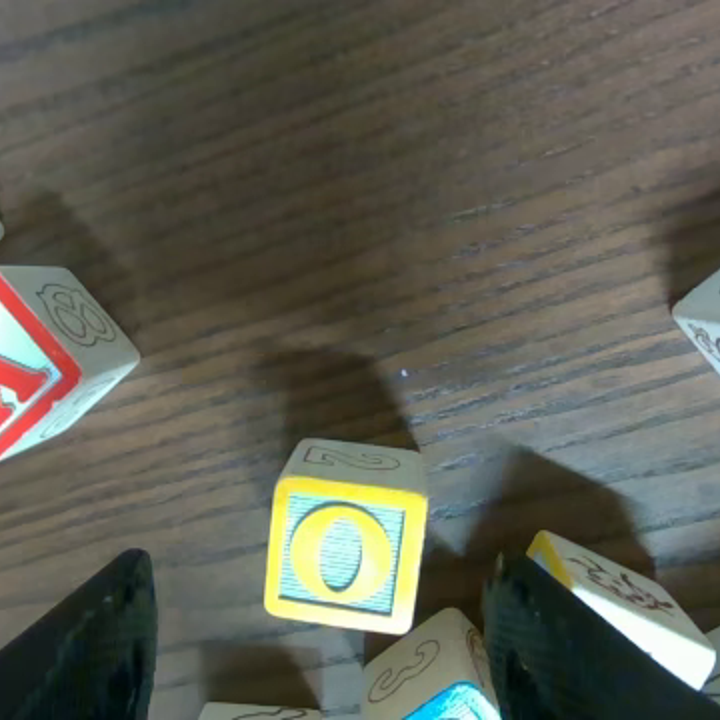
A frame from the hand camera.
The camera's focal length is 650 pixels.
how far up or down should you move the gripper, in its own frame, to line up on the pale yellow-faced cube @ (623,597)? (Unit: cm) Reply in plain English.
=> In the gripper frame, the vertical correction needed to align with the pale yellow-faced cube @ (623,597) is 2.4 centimeters down.
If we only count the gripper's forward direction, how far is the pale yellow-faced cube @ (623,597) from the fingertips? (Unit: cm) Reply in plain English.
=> Counting only the direction the gripper points, the pale yellow-faced cube @ (623,597) is ahead of the jaw tips by 2.2 centimeters.
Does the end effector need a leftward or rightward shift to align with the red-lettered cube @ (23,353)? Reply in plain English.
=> With the gripper as reference, the red-lettered cube @ (23,353) sits to the left.
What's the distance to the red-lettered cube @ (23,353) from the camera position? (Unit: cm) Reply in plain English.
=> From the lens, the red-lettered cube @ (23,353) is about 12.7 centimeters away.
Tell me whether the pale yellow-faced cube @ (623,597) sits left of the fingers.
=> No
